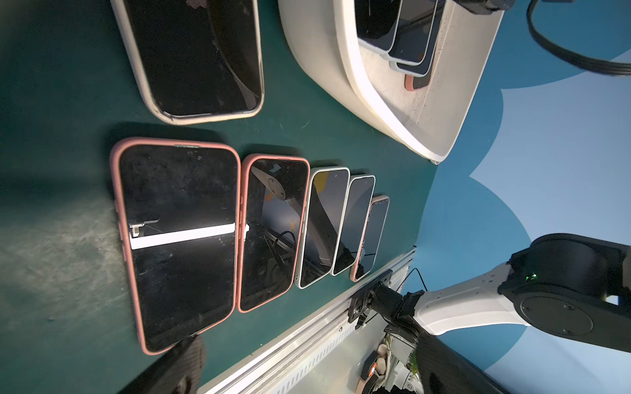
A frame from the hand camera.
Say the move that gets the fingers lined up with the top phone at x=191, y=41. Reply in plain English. It needs 0.066m to the left and 0.112m up.
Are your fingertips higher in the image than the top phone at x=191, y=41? No.
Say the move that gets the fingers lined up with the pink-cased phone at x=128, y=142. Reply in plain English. It needs 0.097m to the left and 0.067m up.
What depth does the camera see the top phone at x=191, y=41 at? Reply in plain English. It's about 0.122m away.
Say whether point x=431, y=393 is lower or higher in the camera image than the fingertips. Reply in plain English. Point x=431, y=393 is lower in the camera image.
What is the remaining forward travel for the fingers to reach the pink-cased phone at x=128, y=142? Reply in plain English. 0.058m in the pointing direction.
